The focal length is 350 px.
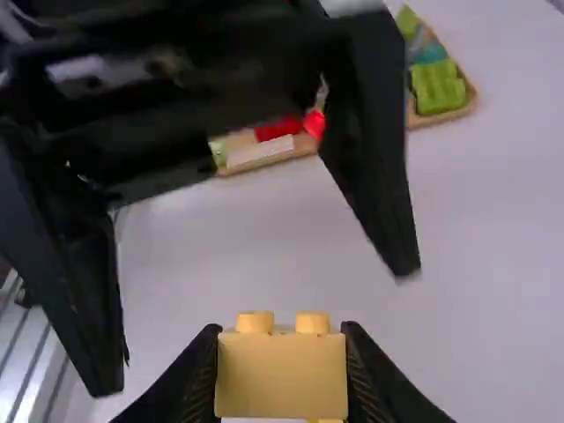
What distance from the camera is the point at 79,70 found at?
0.103 metres

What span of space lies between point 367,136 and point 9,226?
10.3 centimetres

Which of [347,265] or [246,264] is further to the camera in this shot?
[246,264]

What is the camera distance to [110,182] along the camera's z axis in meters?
0.135

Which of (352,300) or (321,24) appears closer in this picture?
(321,24)

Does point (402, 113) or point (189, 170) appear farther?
point (189, 170)

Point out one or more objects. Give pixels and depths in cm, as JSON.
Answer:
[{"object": "yellow block", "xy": [282, 374], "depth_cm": 8.3}]

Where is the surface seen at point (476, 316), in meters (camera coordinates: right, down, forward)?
(0.166, 0.087, 0.294)

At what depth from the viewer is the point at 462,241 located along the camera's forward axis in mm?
338

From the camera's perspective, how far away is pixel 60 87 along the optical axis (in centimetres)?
10.3

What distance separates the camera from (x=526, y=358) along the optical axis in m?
0.266

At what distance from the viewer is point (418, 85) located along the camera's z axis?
0.450 metres

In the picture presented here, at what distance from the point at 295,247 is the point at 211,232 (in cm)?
11.5

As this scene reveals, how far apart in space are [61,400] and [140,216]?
0.779ft

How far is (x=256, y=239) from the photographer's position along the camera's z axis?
1.345 ft

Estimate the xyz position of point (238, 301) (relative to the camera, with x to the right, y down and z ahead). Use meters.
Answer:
(-0.048, 0.091, 0.367)

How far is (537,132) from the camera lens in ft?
1.276

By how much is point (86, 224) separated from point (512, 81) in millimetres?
523
